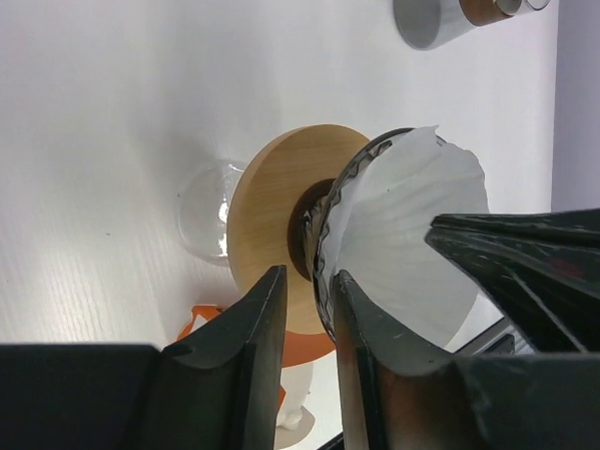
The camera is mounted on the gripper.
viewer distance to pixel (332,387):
44 centimetres
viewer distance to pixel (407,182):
18 centimetres
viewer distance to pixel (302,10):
36 centimetres
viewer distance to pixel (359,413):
6 centimetres
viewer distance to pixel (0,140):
25 centimetres
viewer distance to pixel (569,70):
68 centimetres
